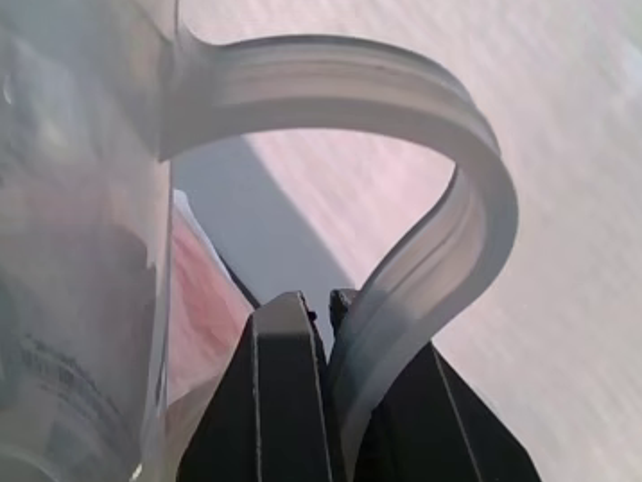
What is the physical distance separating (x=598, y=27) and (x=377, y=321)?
1.590ft

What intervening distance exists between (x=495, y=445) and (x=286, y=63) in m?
0.04

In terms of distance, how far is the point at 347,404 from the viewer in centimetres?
7.4

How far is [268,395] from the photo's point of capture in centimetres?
7.1

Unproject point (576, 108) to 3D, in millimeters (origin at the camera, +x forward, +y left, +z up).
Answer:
(520, -174, 91)

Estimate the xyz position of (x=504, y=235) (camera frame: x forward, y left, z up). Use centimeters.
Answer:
(7.7, -1.9, 0.0)

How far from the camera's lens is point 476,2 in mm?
530

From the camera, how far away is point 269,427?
0.07 m

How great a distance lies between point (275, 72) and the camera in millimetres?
71

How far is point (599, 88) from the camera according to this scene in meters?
0.51

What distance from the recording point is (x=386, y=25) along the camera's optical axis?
1.833ft

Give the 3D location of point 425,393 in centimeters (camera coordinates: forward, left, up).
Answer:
(7.3, -1.0, -1.5)

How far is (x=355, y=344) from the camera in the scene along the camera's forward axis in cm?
7.6

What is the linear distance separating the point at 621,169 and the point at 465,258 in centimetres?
48.5

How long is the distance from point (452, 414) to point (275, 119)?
35 millimetres

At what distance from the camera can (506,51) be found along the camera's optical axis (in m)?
0.53
